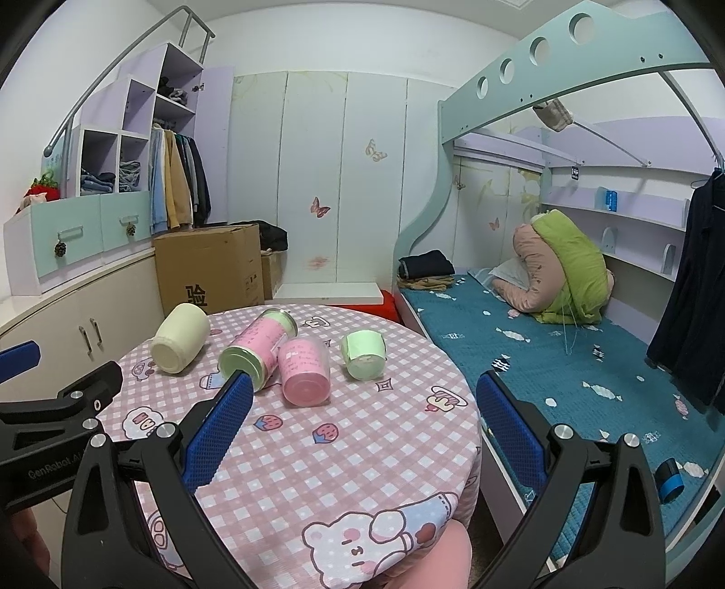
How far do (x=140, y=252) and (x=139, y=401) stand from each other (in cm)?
106.4

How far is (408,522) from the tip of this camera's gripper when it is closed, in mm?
154

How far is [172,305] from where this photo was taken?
1083mm

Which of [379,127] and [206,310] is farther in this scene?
[379,127]

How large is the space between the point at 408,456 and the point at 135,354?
1.528 feet

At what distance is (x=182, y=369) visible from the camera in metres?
0.336

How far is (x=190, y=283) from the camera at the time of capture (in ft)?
3.457

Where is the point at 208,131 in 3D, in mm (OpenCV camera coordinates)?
(-977, -1042, 1361)

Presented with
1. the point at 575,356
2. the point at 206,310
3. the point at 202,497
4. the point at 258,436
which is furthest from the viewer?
the point at 206,310

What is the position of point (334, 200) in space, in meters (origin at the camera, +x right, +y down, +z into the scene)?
(-0.172, -0.596, 1.680)

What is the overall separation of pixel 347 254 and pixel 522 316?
3.676 feet

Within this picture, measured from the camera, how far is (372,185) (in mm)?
1669

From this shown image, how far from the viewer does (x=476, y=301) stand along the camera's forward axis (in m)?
1.464

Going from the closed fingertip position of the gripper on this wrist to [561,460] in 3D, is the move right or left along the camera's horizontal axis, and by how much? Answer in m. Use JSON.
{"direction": "right", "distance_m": 0.052}

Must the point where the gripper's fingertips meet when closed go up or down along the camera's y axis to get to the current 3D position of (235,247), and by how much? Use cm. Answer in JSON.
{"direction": "up", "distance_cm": 23.0}

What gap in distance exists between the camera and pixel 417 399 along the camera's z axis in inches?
12.74

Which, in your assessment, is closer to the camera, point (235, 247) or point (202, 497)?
point (202, 497)

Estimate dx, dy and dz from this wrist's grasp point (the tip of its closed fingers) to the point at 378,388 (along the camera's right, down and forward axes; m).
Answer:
(0.020, 0.083, 0.220)

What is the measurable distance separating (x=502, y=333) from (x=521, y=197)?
123.1 centimetres

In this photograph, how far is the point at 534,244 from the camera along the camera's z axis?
129.5 centimetres

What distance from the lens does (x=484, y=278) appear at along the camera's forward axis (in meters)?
1.761

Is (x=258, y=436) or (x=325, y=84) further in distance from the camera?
(x=325, y=84)

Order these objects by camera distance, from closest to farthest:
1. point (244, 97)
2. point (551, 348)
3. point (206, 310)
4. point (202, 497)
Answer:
point (202, 497) → point (551, 348) → point (206, 310) → point (244, 97)

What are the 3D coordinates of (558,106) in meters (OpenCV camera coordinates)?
(0.719, -0.690, 0.652)

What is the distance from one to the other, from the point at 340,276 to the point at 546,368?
4.444 ft

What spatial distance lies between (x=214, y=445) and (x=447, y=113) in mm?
1849

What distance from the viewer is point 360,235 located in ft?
5.804
